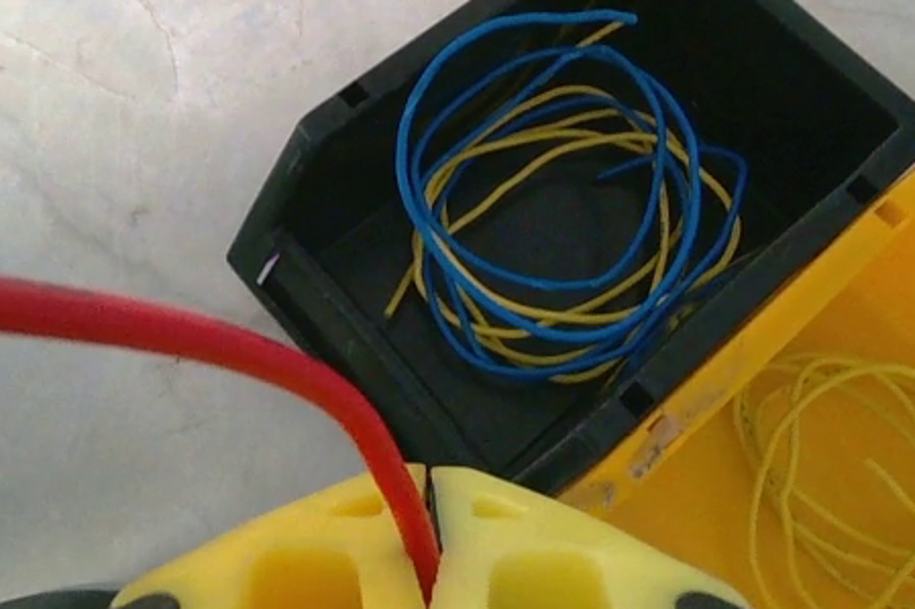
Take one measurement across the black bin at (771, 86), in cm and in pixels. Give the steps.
Physical size: about 11.8 cm
Edges: (427, 33), (721, 340)
Size in the image = sqrt((721 - 427)^2 + (340 - 33)^2) = 425 px
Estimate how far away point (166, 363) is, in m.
0.28
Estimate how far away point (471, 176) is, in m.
0.29
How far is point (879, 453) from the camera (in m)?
0.26
